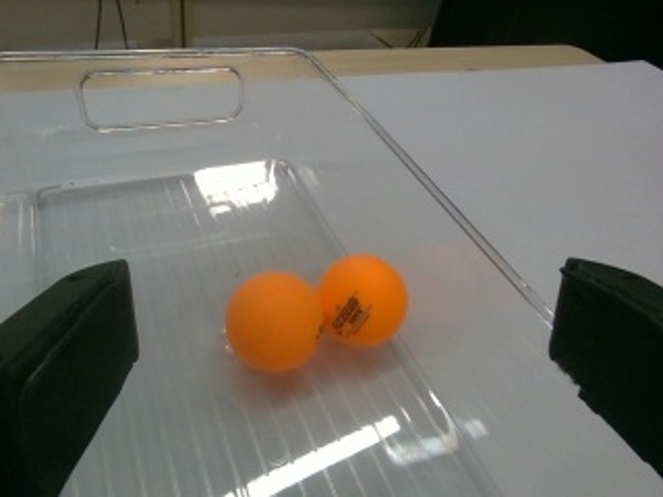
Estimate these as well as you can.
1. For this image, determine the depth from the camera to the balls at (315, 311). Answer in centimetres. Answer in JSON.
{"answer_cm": 17.8}
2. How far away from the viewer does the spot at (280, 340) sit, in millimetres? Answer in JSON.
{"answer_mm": 170}
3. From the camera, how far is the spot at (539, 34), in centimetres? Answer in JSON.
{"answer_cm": 123.2}
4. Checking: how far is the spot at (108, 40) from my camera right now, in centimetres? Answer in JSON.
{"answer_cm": 126.0}
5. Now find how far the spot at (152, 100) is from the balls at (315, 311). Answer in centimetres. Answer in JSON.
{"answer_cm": 23.5}
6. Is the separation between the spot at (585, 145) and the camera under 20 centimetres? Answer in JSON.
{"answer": false}
